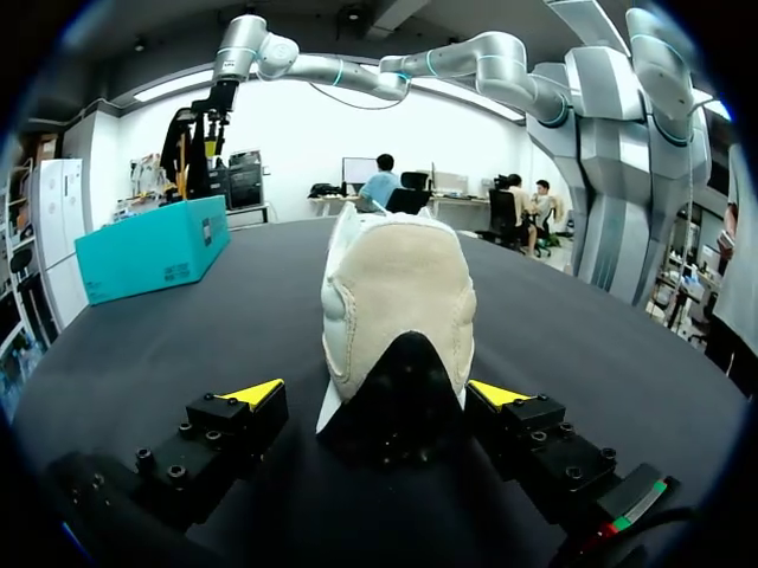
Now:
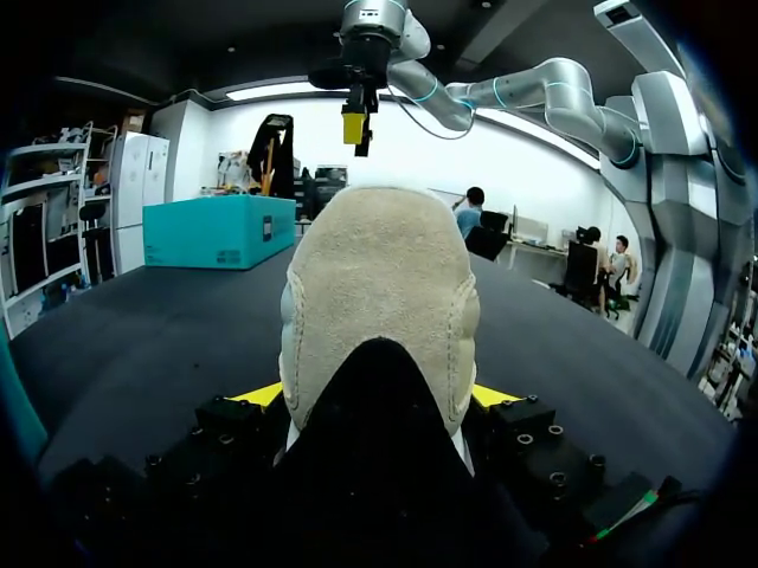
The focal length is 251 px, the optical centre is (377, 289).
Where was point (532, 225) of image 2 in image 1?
[451, 178]
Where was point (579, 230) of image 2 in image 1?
[499, 177]
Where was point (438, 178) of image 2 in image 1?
[353, 147]
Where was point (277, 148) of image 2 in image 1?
[189, 143]
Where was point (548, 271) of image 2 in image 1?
[473, 219]
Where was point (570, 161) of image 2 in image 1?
[489, 115]
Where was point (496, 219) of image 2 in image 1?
[416, 178]
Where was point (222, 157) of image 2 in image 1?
[133, 164]
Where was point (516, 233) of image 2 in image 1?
[437, 188]
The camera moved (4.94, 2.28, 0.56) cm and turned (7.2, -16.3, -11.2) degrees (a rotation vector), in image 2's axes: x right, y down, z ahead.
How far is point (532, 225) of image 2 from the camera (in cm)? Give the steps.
Match in image 1: (451, 178)
Lens distortion: too large to triangulate
Depth by eye ≈ 317.4 cm
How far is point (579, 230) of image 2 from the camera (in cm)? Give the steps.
Match in image 1: (499, 177)
Lens distortion: too large to triangulate
Depth by eye ≈ 309.5 cm
